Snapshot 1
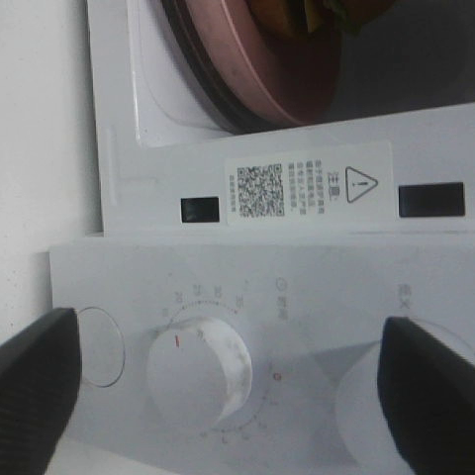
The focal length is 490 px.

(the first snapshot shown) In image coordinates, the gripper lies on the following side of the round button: right.
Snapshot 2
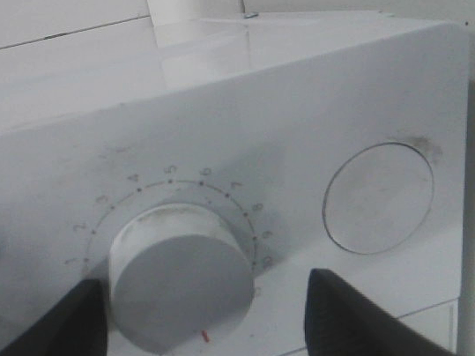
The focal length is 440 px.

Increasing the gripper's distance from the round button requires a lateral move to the left.
